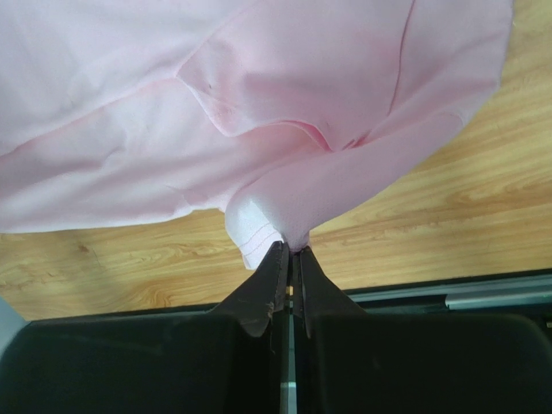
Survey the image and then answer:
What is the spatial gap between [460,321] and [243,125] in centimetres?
25.0

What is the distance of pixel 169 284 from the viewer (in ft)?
1.552

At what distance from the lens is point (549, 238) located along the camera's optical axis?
25.2 cm

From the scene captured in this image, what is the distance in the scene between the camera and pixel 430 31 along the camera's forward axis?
0.676 ft

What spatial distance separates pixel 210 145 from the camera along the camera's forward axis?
29.2 centimetres

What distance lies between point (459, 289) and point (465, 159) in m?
0.121

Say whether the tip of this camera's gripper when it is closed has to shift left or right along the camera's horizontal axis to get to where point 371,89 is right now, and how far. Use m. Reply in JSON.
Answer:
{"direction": "right", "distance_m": 0.054}

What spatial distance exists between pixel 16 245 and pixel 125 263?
0.214m

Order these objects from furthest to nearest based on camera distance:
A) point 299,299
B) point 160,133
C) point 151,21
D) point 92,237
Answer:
point 92,237
point 160,133
point 151,21
point 299,299

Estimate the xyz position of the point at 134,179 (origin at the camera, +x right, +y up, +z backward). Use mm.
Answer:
(-122, 24, -329)

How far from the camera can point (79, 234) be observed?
485mm

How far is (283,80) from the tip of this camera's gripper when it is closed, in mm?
144

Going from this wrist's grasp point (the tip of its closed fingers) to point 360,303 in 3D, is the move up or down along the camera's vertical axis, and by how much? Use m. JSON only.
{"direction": "down", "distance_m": 0.078}

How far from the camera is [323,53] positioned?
9.19 inches

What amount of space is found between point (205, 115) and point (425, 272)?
222 millimetres

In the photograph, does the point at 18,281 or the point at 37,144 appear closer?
the point at 37,144

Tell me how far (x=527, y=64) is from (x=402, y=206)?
0.124 metres

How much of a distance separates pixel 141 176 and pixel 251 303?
0.881 feet

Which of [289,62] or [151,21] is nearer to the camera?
[289,62]

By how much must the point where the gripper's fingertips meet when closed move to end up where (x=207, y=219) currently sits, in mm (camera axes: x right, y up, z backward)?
(-75, 4, -228)

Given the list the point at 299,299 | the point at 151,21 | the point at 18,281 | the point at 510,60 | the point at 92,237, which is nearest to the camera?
the point at 299,299

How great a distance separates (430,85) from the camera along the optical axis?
0.213 meters

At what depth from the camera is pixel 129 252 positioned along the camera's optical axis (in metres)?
0.465

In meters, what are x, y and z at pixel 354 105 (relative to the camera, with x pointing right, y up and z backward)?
(0.052, 0.066, -0.240)

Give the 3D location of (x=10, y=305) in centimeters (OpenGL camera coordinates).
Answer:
(-53.6, -19.9, -77.0)

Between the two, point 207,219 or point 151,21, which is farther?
point 207,219

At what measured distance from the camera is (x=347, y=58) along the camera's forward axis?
9.03 inches
